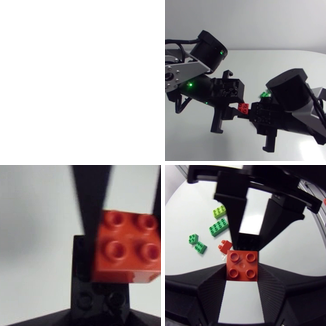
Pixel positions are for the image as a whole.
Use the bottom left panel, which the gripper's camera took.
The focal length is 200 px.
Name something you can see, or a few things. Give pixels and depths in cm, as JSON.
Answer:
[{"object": "black square plastic brick", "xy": [100, 308], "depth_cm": 10.1}]

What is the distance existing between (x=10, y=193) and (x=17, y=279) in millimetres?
129

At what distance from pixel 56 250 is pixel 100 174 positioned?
208 millimetres

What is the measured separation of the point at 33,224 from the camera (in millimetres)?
267

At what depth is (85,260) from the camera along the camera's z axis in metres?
0.112

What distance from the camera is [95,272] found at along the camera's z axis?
81 millimetres

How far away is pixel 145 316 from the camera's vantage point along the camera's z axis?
82mm

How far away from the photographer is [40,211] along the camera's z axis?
11.10 inches

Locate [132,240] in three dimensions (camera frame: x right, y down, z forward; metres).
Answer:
(0.023, -0.002, 0.085)

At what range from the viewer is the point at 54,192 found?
309mm

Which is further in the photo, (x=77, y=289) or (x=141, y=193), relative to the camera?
(x=141, y=193)

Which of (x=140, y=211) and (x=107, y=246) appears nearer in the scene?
(x=107, y=246)

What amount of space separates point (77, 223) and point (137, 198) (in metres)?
0.171

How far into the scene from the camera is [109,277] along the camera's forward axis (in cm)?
8.6

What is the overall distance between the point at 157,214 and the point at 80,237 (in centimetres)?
4.8

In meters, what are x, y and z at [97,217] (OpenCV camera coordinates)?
(0.007, -0.011, 0.075)

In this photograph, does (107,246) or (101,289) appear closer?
(107,246)

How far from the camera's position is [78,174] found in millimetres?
63
